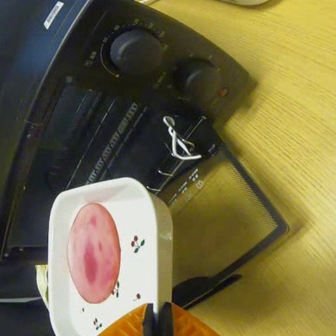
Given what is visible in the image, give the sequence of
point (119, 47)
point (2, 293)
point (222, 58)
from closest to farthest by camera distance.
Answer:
point (119, 47) < point (222, 58) < point (2, 293)

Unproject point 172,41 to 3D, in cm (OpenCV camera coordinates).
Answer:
(0.4, -10.8, 18.9)

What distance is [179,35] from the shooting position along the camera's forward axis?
0.188m

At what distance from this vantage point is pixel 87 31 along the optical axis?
0.160 meters

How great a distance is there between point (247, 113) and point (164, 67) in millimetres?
121

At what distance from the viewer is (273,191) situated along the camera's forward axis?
0.791 ft

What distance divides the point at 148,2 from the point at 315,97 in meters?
0.410

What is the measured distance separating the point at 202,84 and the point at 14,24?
0.512 metres

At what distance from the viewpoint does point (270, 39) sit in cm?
27.5

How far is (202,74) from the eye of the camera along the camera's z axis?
0.206 meters

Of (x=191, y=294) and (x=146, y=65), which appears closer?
(x=146, y=65)

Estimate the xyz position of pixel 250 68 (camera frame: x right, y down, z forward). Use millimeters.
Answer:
(92, -129, 289)

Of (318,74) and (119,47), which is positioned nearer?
(119,47)

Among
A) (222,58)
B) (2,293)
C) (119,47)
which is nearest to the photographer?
(119,47)

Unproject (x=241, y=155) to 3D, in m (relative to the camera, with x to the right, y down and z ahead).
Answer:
(0.074, -0.015, 0.279)

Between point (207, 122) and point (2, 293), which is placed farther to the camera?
point (2, 293)

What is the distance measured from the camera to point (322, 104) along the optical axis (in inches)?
8.68

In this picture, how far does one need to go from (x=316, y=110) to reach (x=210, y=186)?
139 millimetres

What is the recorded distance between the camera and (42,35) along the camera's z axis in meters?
0.211

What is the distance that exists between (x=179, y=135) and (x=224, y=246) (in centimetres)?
12.7

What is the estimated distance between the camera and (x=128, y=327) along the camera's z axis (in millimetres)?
107

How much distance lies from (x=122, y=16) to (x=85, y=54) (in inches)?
1.53

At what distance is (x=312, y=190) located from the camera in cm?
21.1
